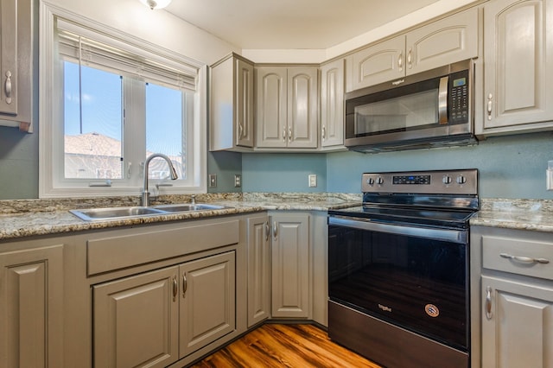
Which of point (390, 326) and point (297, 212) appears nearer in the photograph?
point (390, 326)

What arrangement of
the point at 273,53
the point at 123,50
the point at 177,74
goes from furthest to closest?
the point at 273,53 > the point at 177,74 > the point at 123,50

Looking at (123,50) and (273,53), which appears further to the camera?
(273,53)

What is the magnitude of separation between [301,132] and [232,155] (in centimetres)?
69

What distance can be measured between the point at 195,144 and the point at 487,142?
2143mm

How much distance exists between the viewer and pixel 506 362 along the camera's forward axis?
1.20 meters

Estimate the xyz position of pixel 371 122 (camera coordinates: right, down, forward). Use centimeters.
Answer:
(69, -44, 191)

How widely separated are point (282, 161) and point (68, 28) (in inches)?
69.8

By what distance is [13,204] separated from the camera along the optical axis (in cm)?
138

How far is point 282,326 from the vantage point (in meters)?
1.95

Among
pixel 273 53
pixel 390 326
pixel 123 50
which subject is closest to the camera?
pixel 390 326

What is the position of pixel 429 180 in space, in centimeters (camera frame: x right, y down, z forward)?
(107, -3, 186)

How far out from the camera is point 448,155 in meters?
1.85

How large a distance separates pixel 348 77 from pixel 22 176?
85.7 inches

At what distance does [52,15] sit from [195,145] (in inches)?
45.6

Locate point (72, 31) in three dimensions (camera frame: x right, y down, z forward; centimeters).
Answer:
(-123, -92, 160)

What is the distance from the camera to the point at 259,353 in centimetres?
164

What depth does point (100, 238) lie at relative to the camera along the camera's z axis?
116 cm

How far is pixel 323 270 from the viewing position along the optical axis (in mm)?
1869

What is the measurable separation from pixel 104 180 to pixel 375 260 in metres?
1.82

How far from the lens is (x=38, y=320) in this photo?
1.00 m

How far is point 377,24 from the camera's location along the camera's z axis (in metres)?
2.20

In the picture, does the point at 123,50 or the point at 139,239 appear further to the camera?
the point at 123,50
